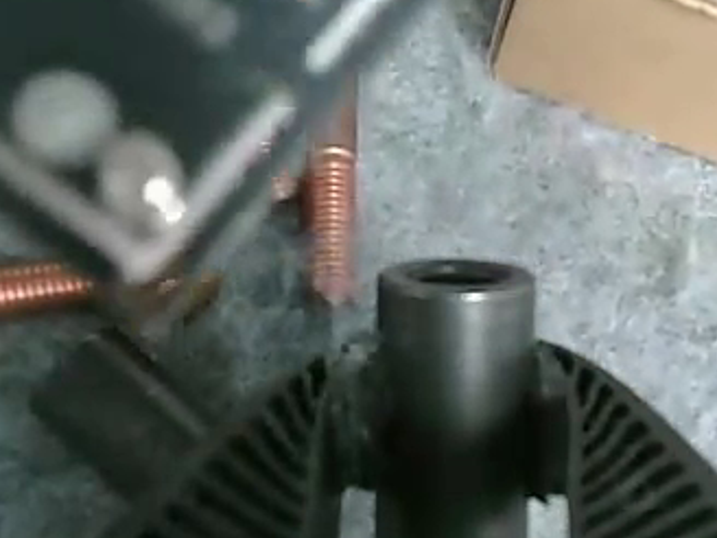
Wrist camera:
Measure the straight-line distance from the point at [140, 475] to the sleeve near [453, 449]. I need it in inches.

2.5 inches.

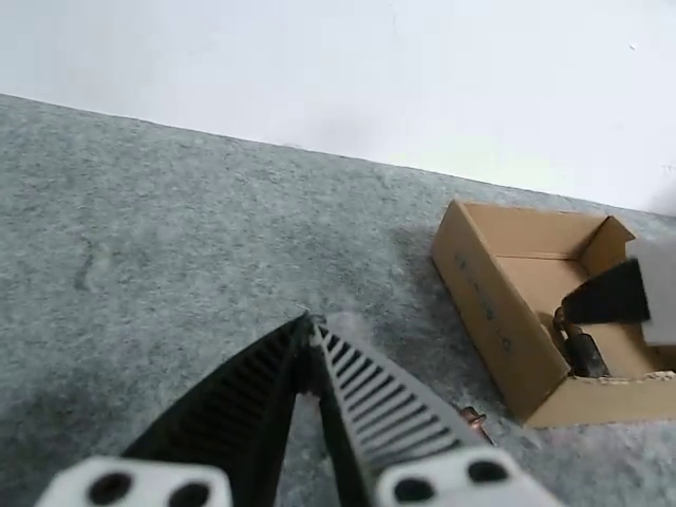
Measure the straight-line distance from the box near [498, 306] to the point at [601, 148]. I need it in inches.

11.8 inches.

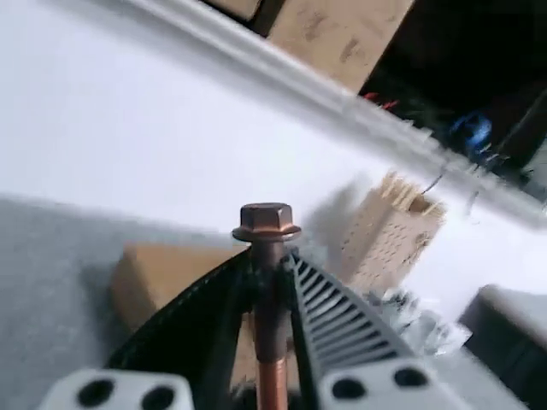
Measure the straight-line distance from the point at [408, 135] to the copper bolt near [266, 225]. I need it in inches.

24.5 inches.

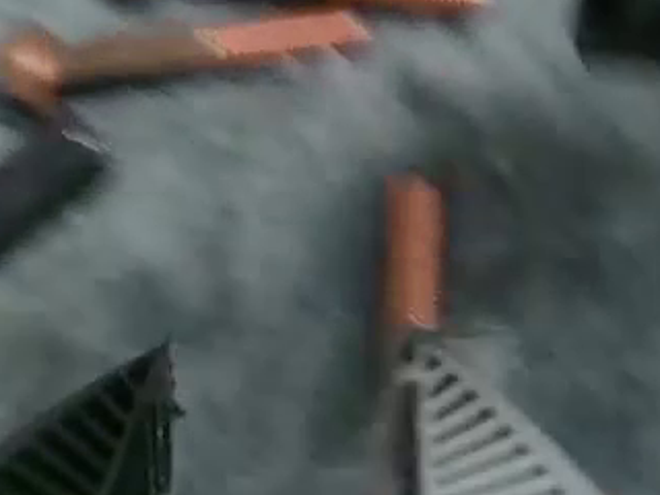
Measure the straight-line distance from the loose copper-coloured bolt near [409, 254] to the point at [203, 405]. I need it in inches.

1.8 inches.

